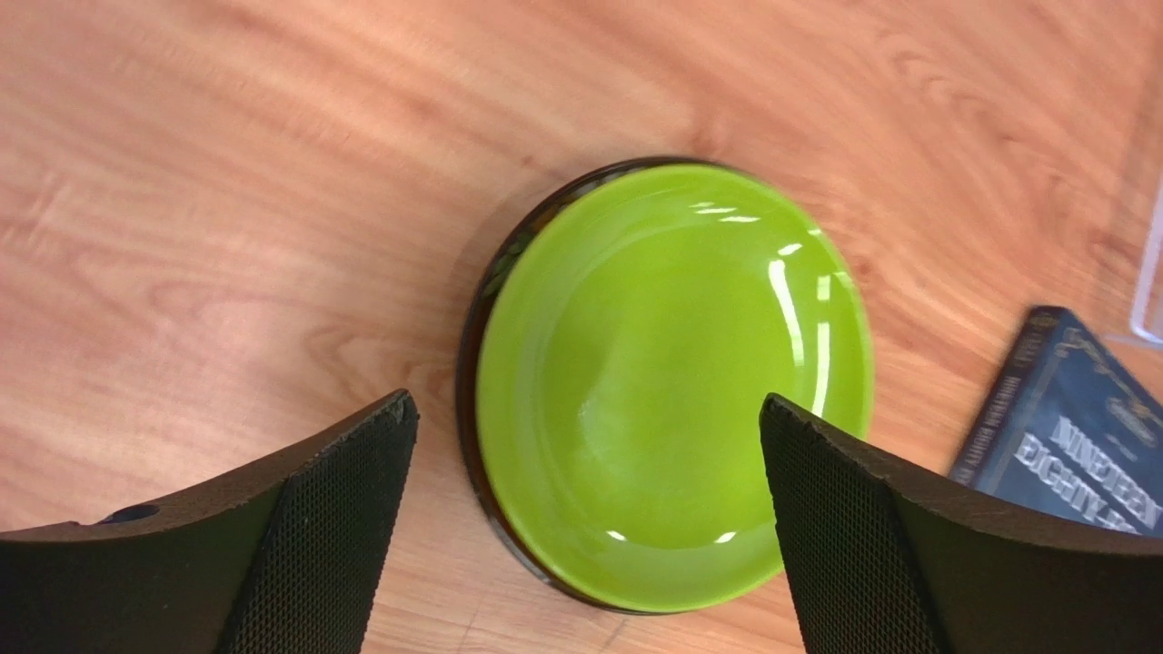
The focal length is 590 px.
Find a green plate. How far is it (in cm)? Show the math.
Pixel: (676, 310)
Edge pixels: (550, 573), (783, 197)
Size in the image = √((783 - 550)² + (573 - 197)²) = 442 px
True size ≈ 14.8 cm
Distance = focal length × true size / size in the image = 590 × 14.8 / 442 = 19.8 cm
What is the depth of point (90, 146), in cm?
16.1
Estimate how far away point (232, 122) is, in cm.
17.3
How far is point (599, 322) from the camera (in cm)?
19.9
